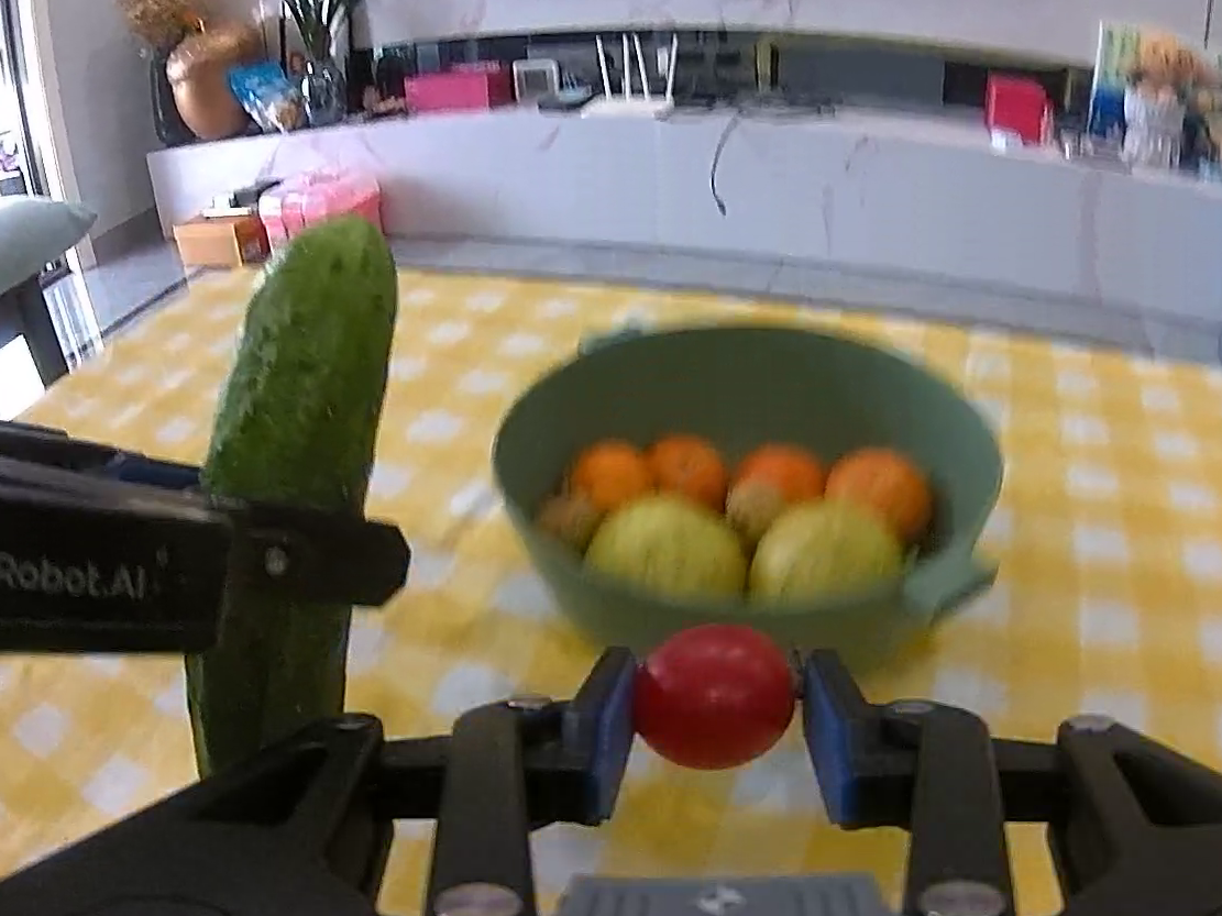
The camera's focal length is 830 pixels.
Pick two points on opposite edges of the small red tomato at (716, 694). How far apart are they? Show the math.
True size ~ 2.5 cm
Edges: (716, 625), (716, 771)
Size in the image = 771 - 625 = 146 px
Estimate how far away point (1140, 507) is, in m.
0.40
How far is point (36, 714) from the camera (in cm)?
27.1
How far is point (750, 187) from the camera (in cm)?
167.9
